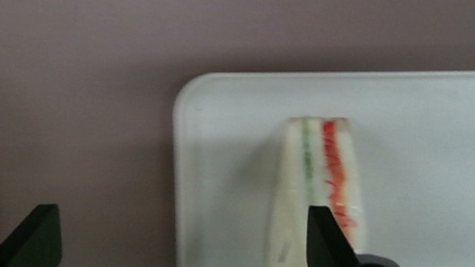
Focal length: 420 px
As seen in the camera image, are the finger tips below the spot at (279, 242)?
No.

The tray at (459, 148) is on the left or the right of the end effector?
That's right.

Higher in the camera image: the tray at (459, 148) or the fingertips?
In the camera image, the tray at (459, 148) appears higher than the fingertips.

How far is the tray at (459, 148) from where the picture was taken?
Around 35.1 cm.

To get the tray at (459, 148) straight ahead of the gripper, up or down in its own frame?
The gripper should go down.

